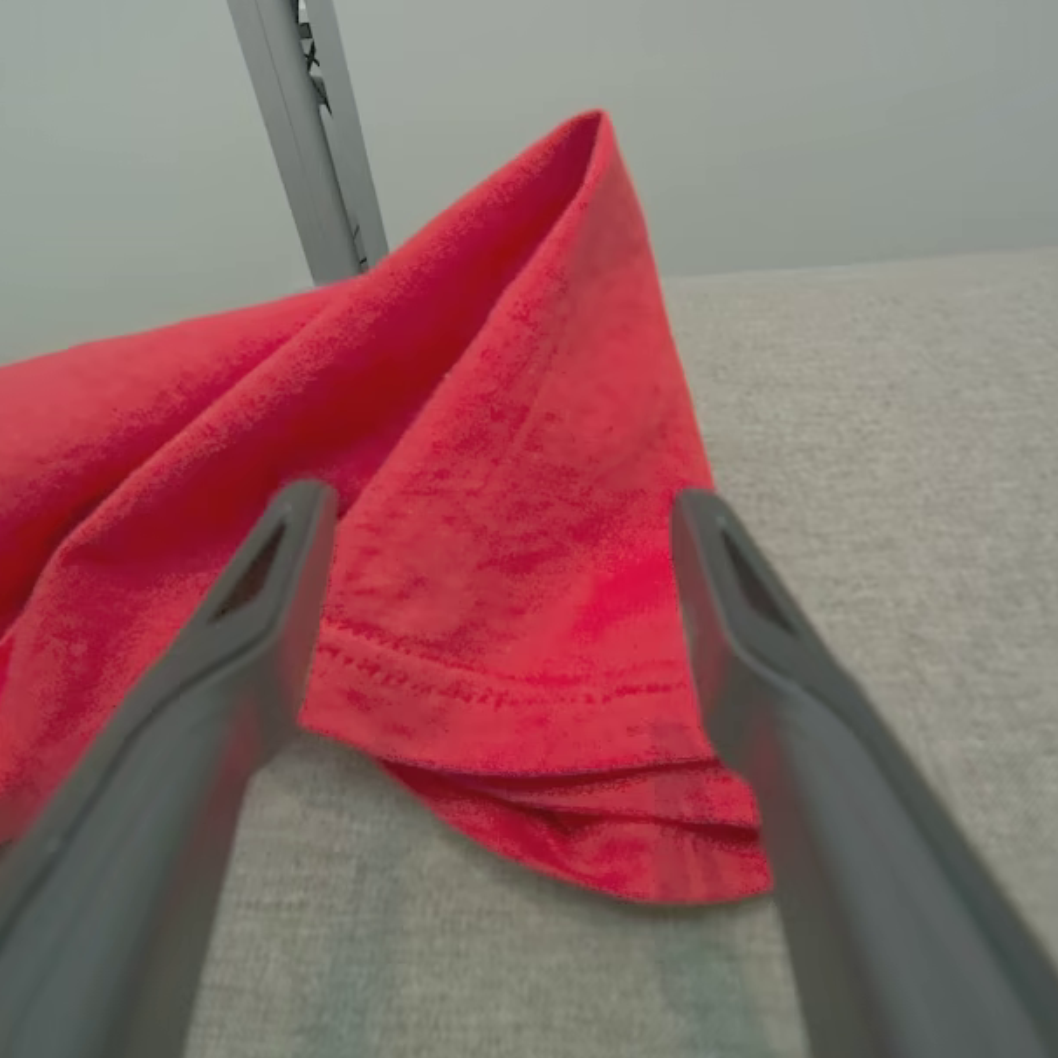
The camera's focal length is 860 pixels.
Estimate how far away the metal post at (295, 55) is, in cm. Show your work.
Physical size ≈ 6.5 cm
Opposite edges: (248, 66), (341, 45)
Size in the image = √((341 - 248)² + (66 - 45)²) = 95 px
Distance = focal length × physical size / size in the image = 860 × 6.5 / 95 = 58.8 cm
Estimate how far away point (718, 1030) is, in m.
0.119
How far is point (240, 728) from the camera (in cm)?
7.7
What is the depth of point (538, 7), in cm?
52.0
